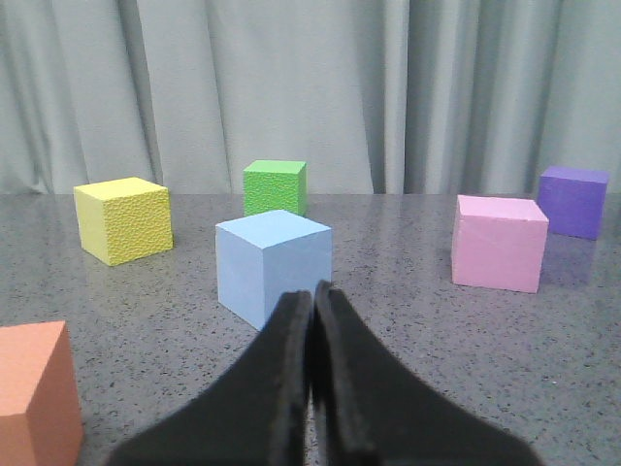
Q1. Find the depth of the point at (40, 410). Answer in cm. Round it. Leave out the unit.
A1. 17

Q2. Find the depth of the point at (407, 58). Answer in cm. Round it. Leave out the unit.
A2. 62

Q3. Find the depth of the point at (364, 109). Answer in cm. Round it. Leave out the unit.
A3. 64

Q4. Find the depth of the point at (407, 17). Answer in cm. Round it. Leave out the unit.
A4. 59

Q5. Find the depth of the point at (337, 157). Answer in cm. Round it. Leave out the unit.
A5. 64

Q6. Find the depth of the point at (459, 278). Answer in cm. Round it. Leave out the unit.
A6. 38

